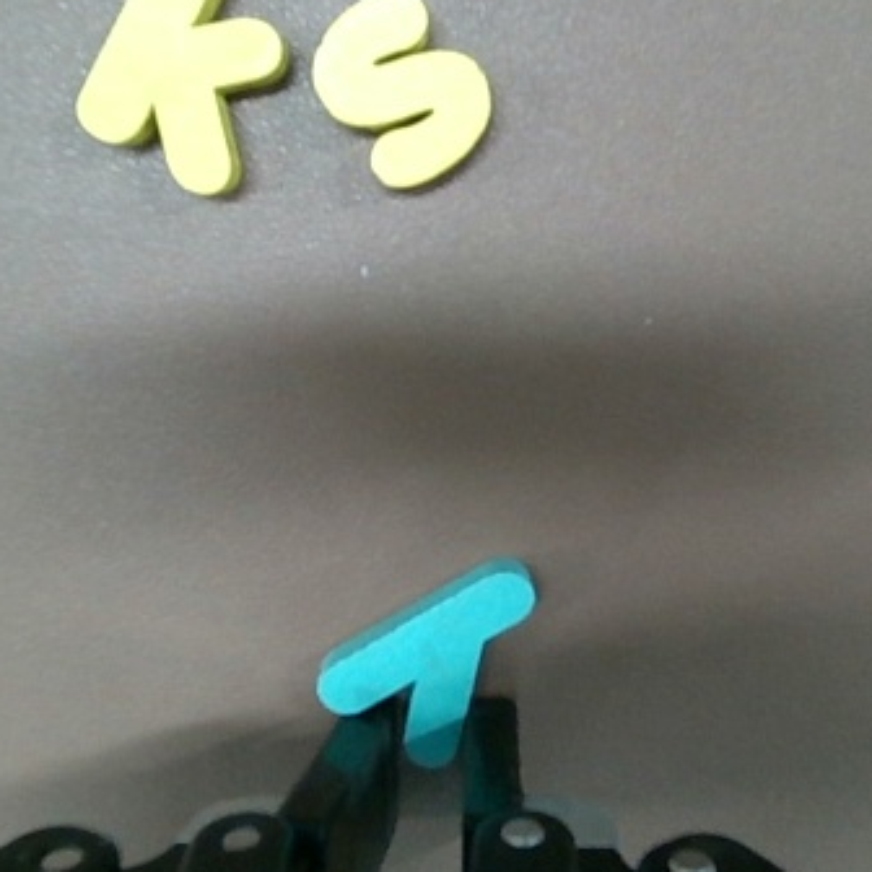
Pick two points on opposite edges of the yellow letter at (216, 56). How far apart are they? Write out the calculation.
Real span ≈ 2.1 cm
Edges: (121, 9), (268, 82)
Span in pixels = sqrt((268 - 121)^2 + (82 - 9)^2) = 164 px
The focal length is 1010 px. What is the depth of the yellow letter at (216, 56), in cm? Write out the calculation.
Distance from the camera = focal length * real span / span in pixels = 1010 * 2.1 / 164 = 12.9 cm
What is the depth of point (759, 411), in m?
0.152
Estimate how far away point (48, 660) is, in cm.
15.0
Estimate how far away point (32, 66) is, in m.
0.138
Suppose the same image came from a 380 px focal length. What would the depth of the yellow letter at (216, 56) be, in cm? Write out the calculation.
Distance from the camera = focal length * real span / span in pixels = 380 * 2.1 / 164 = 4.9 cm
